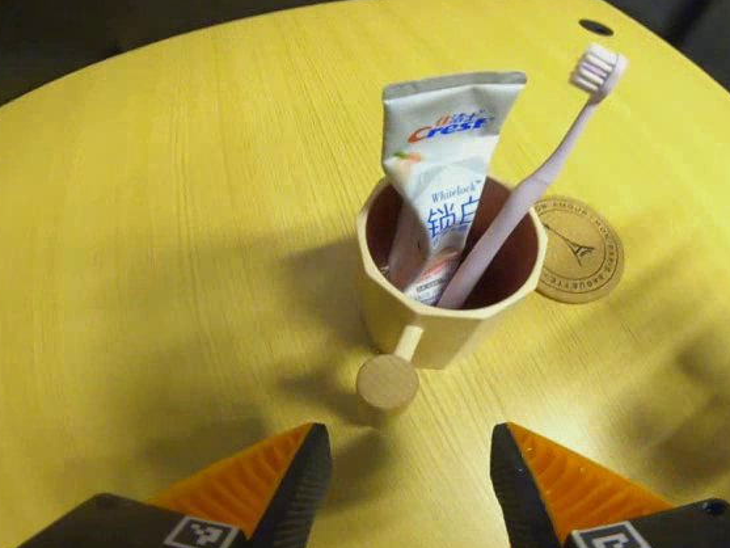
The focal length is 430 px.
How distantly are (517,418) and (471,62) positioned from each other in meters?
0.381

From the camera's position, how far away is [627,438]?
0.205 metres

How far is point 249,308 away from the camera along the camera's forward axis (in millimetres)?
252

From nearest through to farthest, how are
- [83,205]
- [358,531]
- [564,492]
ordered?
[564,492] < [358,531] < [83,205]

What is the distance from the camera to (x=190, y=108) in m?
0.339

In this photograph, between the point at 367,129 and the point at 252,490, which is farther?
the point at 367,129

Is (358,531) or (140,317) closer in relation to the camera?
(358,531)

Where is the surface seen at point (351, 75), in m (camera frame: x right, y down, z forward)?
(-0.017, -0.213, 0.358)

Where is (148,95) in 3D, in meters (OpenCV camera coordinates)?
(-0.228, -0.200, 0.353)

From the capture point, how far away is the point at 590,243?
26.9 centimetres

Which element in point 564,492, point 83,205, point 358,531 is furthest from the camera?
point 83,205

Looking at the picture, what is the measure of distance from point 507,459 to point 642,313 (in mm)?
197

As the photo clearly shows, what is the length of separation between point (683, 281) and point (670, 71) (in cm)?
40.0

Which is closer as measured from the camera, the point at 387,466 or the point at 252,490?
the point at 252,490

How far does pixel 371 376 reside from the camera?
135mm

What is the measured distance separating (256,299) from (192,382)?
71 millimetres

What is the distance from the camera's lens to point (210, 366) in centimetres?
23.5

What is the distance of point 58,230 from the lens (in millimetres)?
280

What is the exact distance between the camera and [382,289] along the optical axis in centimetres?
15.4

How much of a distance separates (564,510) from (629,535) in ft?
0.078

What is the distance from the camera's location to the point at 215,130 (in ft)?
1.061

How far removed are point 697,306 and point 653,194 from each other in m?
0.119

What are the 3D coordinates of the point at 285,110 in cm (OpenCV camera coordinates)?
(-7.3, -15.8, 33.4)
